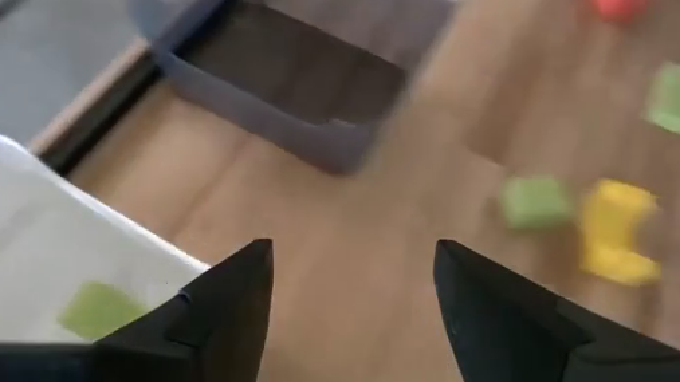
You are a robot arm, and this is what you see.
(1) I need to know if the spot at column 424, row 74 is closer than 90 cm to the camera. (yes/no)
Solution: Yes.
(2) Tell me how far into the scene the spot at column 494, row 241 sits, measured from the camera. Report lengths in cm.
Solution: 31.9
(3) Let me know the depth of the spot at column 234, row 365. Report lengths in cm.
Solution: 7.0
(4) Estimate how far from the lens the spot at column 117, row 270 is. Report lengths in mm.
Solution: 280
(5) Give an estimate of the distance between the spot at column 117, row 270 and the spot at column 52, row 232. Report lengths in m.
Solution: 0.055
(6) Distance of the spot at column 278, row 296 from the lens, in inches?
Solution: 11.3
